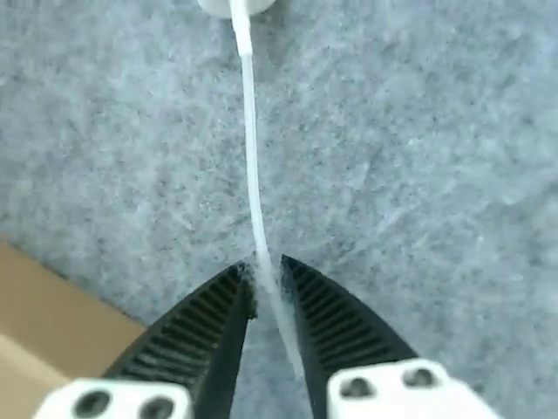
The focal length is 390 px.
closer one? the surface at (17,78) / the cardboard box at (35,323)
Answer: the cardboard box at (35,323)
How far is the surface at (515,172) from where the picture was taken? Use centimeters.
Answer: about 11.7 centimeters
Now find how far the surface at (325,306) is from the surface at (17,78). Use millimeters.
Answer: about 132 millimeters
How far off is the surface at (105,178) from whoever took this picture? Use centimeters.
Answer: about 13.6 centimeters
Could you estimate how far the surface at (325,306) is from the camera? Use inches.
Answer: about 4.1 inches
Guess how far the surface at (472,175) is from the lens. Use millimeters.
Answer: about 119 millimeters
